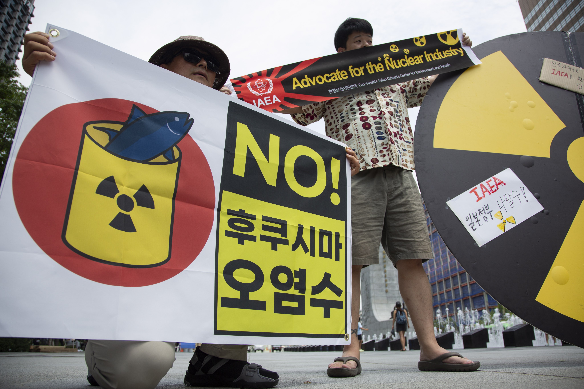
Is the beige bucket hat at x=197, y=44's width bigger than 0.2 m? True or false?
Answer:
True
What is the real-world size of the man in patterned shirt at its longest?
Answer:
About 1.51 m
Measure the straight-line distance from the brown flip flop at x=447, y=366 to the beige bucket hat at x=197, y=44.
Answer:
About 1.52 m
